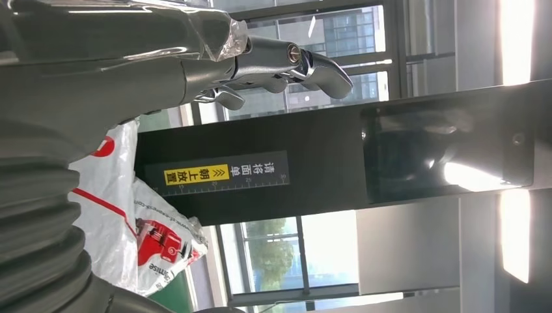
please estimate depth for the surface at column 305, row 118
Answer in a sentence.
Looking through the camera, the surface at column 305, row 118 is about 38.2 cm away.
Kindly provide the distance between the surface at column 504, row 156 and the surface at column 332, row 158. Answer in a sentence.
Between the surface at column 504, row 156 and the surface at column 332, row 158, the distance is 23.1 cm.
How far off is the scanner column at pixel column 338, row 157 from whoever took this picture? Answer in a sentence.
From the lens, the scanner column at pixel column 338, row 157 is about 38.8 cm away.
